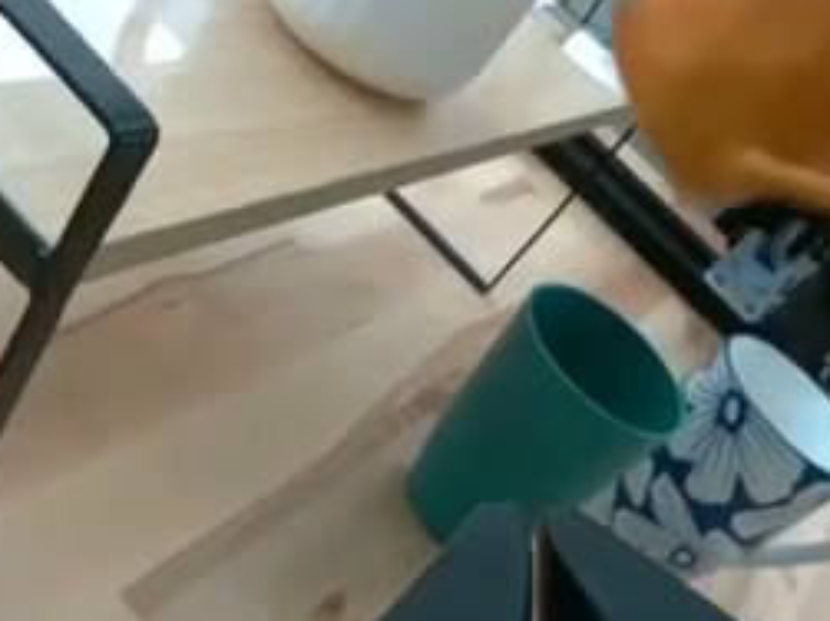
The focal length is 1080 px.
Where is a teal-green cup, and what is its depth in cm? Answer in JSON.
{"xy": [570, 404], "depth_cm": 38.5}
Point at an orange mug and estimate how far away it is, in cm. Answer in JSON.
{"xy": [818, 44], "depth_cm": 24.5}
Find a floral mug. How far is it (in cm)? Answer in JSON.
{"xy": [762, 457], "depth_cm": 46.0}
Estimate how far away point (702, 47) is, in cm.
25.4
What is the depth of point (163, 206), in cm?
22.4
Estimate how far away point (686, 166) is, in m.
0.264
